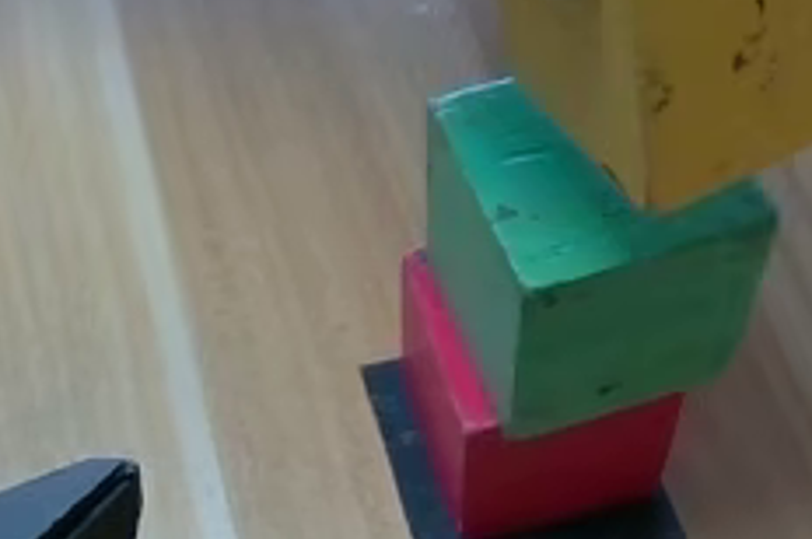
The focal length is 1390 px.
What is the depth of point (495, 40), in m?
0.331
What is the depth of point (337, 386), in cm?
27.9
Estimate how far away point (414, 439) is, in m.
0.271
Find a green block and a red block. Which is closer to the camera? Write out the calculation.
Green block: pixel (589, 260), depth ≈ 19.3 cm
Red block: pixel (526, 453), depth ≈ 23.6 cm
Comparison: 19.3 < 23.6
Closer: green block
